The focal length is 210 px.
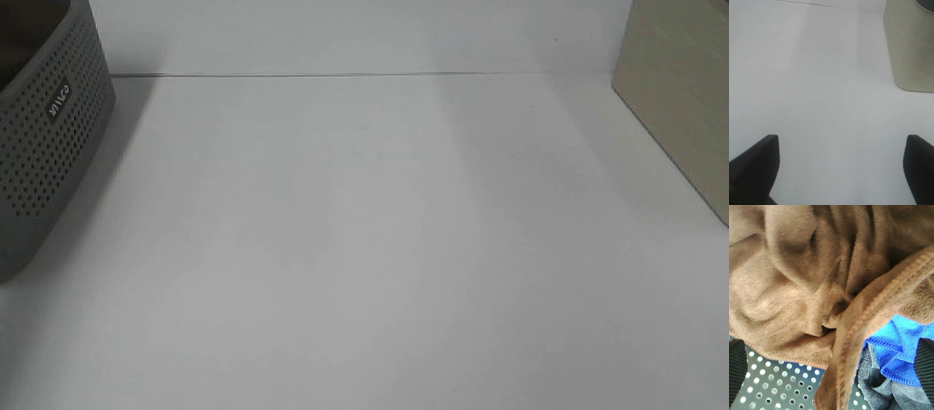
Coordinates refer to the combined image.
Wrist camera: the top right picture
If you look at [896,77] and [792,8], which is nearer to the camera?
[896,77]

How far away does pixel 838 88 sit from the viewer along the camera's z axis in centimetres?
43.9

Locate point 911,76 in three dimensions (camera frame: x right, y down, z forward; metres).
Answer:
(0.152, -0.050, 0.401)

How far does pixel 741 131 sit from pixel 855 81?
23.6 centimetres

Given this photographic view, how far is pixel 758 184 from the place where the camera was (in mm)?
92

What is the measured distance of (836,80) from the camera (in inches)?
17.76

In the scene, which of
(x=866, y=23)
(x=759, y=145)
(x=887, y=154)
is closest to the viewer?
(x=759, y=145)

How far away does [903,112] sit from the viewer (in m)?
0.408

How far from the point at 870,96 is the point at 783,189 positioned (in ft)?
0.751

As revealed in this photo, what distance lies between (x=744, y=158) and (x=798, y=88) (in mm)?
349

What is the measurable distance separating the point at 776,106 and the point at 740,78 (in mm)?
108

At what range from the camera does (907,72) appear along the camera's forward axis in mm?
398

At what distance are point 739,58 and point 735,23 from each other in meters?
0.136

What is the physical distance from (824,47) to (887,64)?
0.154 meters

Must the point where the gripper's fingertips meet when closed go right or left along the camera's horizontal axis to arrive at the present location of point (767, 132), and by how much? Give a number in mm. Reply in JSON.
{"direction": "left", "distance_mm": 115}

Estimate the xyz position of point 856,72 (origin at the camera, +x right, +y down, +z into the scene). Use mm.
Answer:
(56, -67, 469)

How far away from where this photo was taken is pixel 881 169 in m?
0.339

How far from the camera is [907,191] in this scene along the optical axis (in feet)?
1.047

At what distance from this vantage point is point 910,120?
39.7cm

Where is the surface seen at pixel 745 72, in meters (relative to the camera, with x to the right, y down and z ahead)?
(-0.179, -0.063, 0.456)

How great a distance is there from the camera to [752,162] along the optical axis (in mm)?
88

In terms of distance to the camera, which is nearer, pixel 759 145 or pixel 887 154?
pixel 759 145

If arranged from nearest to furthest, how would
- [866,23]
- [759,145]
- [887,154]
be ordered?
[759,145]
[887,154]
[866,23]

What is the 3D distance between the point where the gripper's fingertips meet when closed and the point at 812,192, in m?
0.222

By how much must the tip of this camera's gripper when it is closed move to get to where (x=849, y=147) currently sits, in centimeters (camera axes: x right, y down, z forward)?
(2.4, 4.8, 23.9)

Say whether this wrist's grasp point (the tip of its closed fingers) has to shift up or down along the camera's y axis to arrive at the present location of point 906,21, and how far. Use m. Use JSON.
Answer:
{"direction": "up", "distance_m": 0.162}
